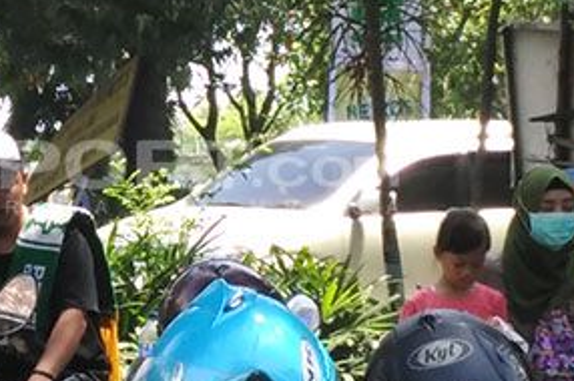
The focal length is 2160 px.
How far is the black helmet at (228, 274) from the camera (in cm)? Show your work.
Edge pixels: (157, 324), (279, 292)
Real size: about 33.8 cm
Apparent size = sqrt((279 - 157)^2 + (324 - 292)^2) = 126 px
Depth = focal length * real size / apparent size = 2160 * 33.8 / 126 = 579.4 cm
